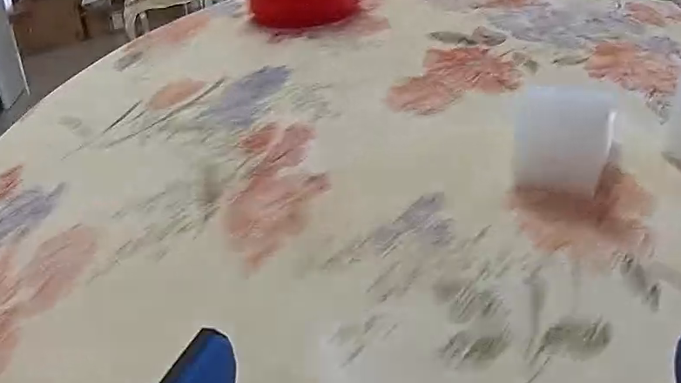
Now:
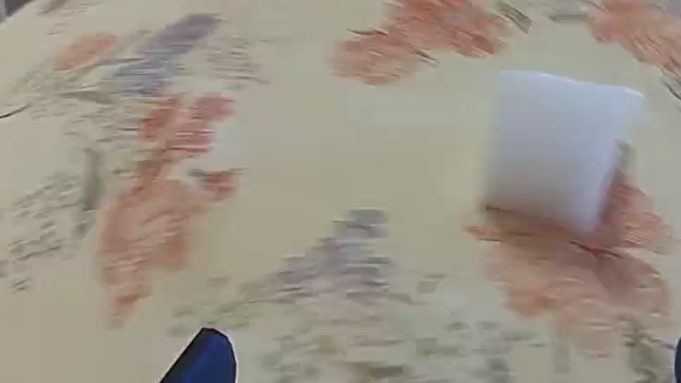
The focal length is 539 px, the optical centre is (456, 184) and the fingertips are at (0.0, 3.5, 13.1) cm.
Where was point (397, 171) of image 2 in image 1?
[449, 169]
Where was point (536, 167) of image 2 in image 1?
[548, 156]
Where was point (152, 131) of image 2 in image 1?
[255, 149]
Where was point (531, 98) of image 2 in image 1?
[542, 109]
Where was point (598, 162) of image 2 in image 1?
[595, 151]
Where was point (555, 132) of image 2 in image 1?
[558, 129]
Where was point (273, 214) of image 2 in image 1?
[363, 198]
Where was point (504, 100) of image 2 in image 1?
[521, 112]
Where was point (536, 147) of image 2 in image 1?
[547, 143]
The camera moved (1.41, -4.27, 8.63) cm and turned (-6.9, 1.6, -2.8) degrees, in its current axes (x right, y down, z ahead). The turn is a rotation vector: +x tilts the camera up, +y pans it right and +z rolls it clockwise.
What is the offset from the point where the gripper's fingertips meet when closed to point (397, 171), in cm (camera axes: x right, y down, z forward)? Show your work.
Match in image 1: (449, 169)
Lens distortion: small
With the camera's turn undone = (449, 169) rotated by (6.9, -1.6, 2.8) degrees = (436, 103)
Parallax in y = 103 − 171 = -68 px
Pixels from centre = 103 − 184 = -81 px
Depth = (focal length × move down − pixels from centre × move ahead) ÷ parallax = (539 × (-4.27) − (-81) × 8.63) ÷ (-68) = (-2301.53 − (-699.03)) ÷ (-68) = -1602.5 ÷ (-68) = 23.6 cm
Right of the camera = (x − centre x) × depth ÷ focal length = (397 − 456) × 23.6 ÷ 539 = -2.6 cm
Down from the camera = (y − centre y) × depth ÷ focal length = (171 − 184) × 23.6 ÷ 539 = -0.6 cm
Offset = (right, down, depth) − fingertips = (-2.6, -0.6, 23.6) − (0.0, 3.5, 13.1) = (-2.6, -4.1, 10.5) cm
Between the fingers? no
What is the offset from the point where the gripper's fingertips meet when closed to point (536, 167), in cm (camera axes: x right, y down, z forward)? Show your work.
Match in image 1: (548, 156)
Lens distortion: small
With the camera's turn undone = (548, 156) rotated by (6.9, -1.6, 2.8) degrees = (537, 95)
Parallax in y = 95 − 167 = -72 px
Pixels from centre = 95 − 184 = -89 px
Depth = (focal length × move down − pixels from centre × move ahead) ÷ parallax = (539 × (-4.27) − (-89) × 8.63) ÷ (-72) = (-2301.53 − (-768.07)) ÷ (-72) = -1533.46 ÷ (-72) = 21.3 cm
Right of the camera = (x − centre x) × depth ÷ focal length = (536 − 456) × 21.3 ÷ 539 = 3.2 cm
Down from the camera = (y − centre y) × depth ÷ focal length = (167 − 184) × 21.3 ÷ 539 = -0.7 cm
Offset = (right, down, depth) − fingertips = (3.2, -0.7, 21.3) − (0.0, 3.5, 13.1) = (3.2, -4.2, 8.2) cm
Between the fingers? no
